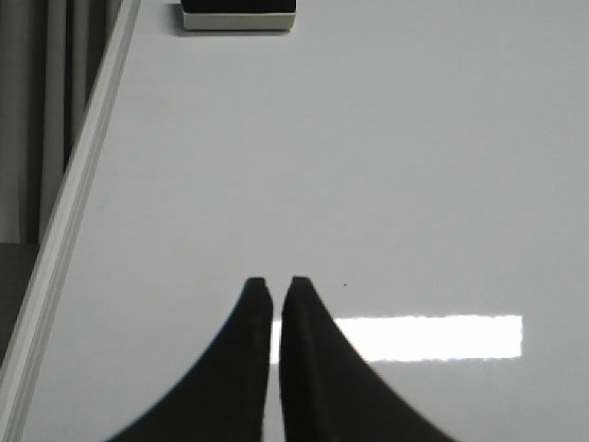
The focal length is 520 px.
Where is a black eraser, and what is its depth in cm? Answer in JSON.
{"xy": [237, 3], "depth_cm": 48.1}
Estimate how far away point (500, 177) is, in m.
0.418
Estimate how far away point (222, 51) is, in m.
0.477
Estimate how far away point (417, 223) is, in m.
0.387
